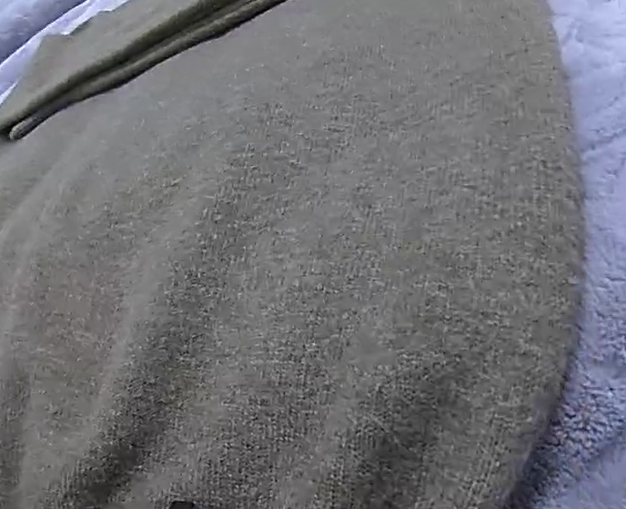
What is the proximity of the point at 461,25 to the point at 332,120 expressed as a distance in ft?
0.18

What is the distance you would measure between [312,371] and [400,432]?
0.078 ft

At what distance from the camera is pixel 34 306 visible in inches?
6.75

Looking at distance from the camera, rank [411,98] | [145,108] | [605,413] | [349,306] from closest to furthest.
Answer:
[605,413] < [349,306] < [411,98] < [145,108]

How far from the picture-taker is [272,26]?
0.25m

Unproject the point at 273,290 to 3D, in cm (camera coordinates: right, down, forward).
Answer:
(-0.9, 0.8, 12.9)

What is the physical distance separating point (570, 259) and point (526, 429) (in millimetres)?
33

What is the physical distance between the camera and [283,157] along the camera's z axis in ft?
0.52

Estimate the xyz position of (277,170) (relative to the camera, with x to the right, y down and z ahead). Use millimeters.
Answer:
(-10, -24, 156)

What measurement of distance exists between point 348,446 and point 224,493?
29 millimetres

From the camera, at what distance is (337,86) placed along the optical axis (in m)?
0.17

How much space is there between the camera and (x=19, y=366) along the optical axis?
0.16m

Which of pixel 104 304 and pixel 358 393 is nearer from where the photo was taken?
pixel 358 393

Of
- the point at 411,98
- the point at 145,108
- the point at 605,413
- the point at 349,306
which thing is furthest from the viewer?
the point at 145,108

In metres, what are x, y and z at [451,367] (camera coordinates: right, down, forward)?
(0.025, 0.020, 0.098)

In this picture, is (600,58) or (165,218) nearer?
(600,58)

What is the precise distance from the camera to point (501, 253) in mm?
105

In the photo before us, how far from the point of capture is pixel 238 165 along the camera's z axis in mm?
165

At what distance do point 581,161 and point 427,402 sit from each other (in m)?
0.07

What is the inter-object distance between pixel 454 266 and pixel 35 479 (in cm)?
12.2

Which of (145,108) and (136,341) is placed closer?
(136,341)

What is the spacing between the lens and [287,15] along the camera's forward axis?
25.3 centimetres

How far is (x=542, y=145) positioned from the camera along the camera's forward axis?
11.6 centimetres
